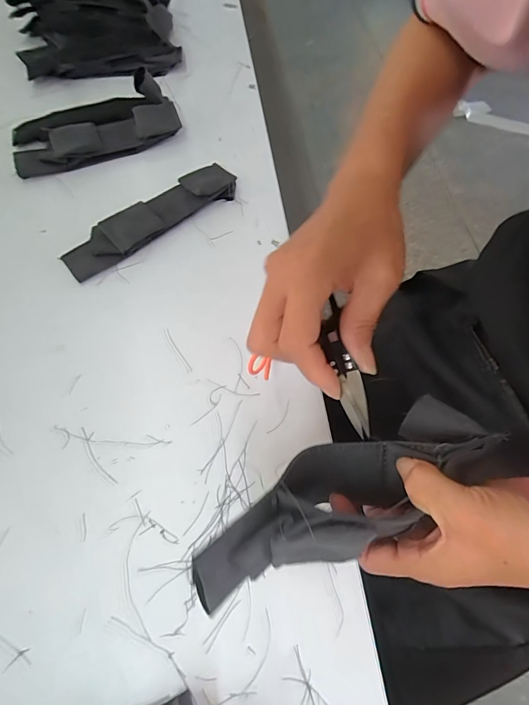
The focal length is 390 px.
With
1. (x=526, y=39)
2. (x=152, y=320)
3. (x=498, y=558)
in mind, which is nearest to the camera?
(x=498, y=558)

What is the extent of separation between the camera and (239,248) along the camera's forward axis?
1.312ft

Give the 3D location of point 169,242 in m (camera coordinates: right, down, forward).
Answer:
(-0.098, -0.115, 0.397)

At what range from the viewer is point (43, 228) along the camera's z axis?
1.384ft

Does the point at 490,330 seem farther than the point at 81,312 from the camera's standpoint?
No

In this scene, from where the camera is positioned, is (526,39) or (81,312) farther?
(81,312)

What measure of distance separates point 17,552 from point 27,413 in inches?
4.16

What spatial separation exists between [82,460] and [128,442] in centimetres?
3.8

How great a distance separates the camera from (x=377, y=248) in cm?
19.4

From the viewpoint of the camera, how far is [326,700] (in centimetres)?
24.9

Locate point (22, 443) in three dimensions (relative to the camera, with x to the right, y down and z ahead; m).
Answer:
(-0.197, 0.074, 0.314)

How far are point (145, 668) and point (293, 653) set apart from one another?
97 millimetres

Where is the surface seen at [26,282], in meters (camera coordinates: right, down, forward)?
(-0.242, -0.071, 0.389)

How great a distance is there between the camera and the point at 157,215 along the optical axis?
40.5 centimetres

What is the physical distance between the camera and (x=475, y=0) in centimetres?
22.3

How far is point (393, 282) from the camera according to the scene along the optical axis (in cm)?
19.8

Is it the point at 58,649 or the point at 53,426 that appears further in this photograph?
the point at 53,426

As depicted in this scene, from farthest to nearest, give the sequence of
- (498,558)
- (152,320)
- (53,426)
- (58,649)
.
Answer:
(152,320), (53,426), (58,649), (498,558)

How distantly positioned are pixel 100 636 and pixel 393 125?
1.231 ft

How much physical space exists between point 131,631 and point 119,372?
0.634 ft

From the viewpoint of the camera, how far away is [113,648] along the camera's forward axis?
0.26 m

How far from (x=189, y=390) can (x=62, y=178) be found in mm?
317

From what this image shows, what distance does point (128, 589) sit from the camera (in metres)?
0.27
